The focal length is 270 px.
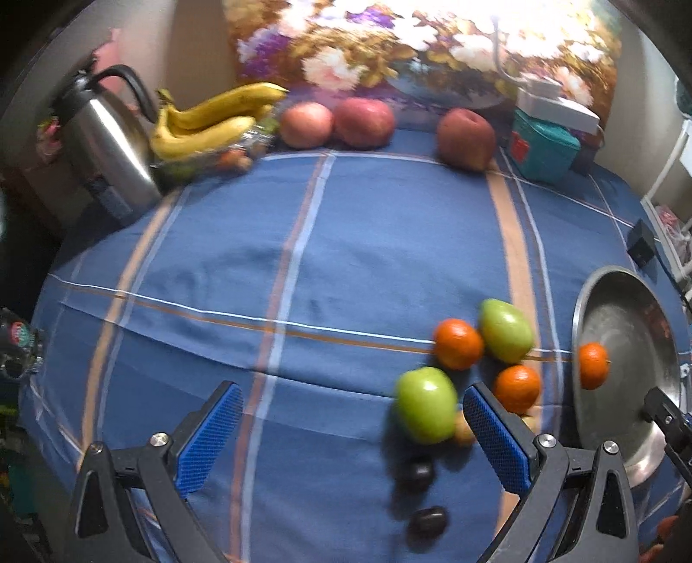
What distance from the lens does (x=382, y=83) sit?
26.7 cm

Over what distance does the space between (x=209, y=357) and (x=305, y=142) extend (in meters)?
0.276

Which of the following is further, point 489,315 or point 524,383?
point 489,315

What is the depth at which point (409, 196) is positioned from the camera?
0.254 metres

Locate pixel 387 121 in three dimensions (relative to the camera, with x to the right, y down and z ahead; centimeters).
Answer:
(4.5, -22.3, 26.5)

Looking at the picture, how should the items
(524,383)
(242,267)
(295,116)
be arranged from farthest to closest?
(295,116) → (242,267) → (524,383)

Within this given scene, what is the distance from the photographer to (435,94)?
0.265m

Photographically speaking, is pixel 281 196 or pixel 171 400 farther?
pixel 281 196

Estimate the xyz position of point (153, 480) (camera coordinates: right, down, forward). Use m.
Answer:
(-0.053, 0.047, 0.045)

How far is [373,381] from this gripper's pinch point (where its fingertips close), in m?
0.061

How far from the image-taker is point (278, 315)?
0.212 meters

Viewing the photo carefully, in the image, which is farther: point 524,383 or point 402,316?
point 402,316

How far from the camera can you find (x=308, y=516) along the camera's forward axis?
145mm

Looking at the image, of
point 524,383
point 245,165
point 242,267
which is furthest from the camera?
point 245,165

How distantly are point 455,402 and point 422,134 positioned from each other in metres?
0.349

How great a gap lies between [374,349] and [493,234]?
16.2 centimetres

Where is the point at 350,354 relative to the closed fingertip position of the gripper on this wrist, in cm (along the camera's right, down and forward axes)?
(0.1, 0.2, 6.4)

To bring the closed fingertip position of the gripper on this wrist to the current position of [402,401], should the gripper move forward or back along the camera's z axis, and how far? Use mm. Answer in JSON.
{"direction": "forward", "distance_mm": 24}

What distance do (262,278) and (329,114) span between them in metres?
0.233

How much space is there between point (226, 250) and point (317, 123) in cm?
19.3

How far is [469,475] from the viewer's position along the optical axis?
14.9 centimetres

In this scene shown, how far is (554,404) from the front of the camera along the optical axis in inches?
6.30

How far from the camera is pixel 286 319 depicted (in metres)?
0.210

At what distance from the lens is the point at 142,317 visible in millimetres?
222

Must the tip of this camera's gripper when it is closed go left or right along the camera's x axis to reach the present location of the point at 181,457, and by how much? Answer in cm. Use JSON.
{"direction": "left", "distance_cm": 5.0}

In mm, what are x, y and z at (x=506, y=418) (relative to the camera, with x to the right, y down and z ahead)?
(57, 41, 78)

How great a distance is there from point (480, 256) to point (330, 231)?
141 millimetres
